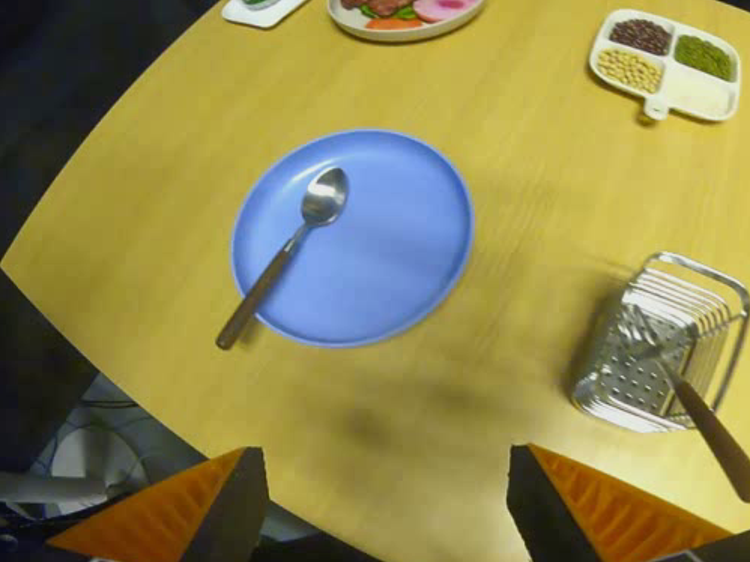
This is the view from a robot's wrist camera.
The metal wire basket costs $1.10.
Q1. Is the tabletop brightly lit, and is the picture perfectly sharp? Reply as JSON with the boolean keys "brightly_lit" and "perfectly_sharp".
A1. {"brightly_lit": true, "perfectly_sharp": false}

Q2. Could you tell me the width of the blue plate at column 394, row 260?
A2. I'd estimate 7.8 inches.

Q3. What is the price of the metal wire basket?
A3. The metal wire basket costs $1.10.

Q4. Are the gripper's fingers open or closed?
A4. Open.

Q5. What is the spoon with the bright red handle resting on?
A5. A blue plate, but its handle is brown.

